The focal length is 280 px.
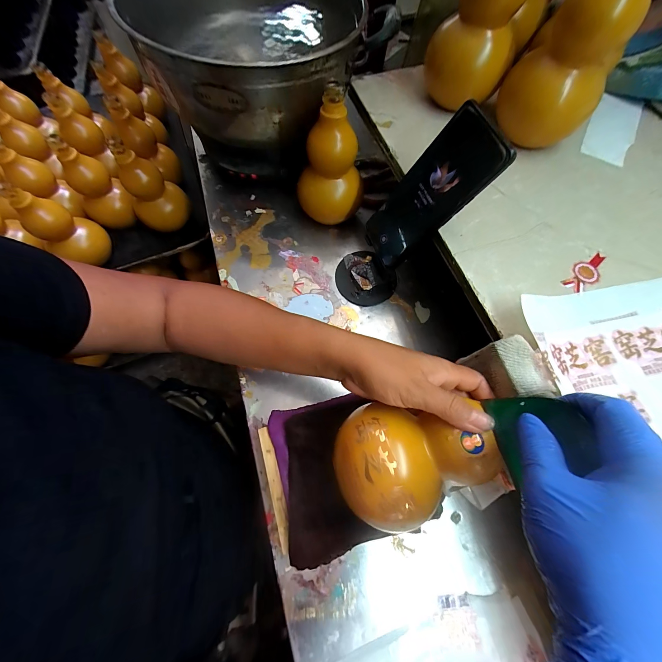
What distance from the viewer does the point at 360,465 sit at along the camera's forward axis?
214 millimetres

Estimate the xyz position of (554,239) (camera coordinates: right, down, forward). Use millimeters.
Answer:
(243, -99, 307)

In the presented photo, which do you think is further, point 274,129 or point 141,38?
point 274,129

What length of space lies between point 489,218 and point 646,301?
171mm

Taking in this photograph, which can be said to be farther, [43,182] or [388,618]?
[43,182]

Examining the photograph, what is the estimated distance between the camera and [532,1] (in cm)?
35.6

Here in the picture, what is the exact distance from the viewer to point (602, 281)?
0.943 ft

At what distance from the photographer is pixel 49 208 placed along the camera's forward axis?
467 millimetres

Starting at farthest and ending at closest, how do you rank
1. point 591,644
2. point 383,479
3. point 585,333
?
point 585,333, point 383,479, point 591,644

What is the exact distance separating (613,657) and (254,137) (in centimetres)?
52.4

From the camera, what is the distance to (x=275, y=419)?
313 millimetres

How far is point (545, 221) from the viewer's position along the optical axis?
0.316 metres

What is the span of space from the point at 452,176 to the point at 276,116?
0.784ft

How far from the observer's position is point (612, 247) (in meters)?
0.305

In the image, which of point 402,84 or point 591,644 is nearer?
point 591,644

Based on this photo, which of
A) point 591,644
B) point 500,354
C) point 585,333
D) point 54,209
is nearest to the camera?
point 591,644

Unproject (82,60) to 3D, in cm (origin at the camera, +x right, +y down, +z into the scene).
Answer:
(-109.7, -119.5, 124.4)

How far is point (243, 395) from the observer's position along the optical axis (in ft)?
1.189

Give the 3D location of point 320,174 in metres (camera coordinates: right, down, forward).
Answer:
(-0.014, -0.217, 0.389)

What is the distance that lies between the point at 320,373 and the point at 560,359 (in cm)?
21.2

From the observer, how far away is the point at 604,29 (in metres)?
0.261

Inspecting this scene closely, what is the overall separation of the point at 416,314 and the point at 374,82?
1.091 feet

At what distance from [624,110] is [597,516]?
530mm
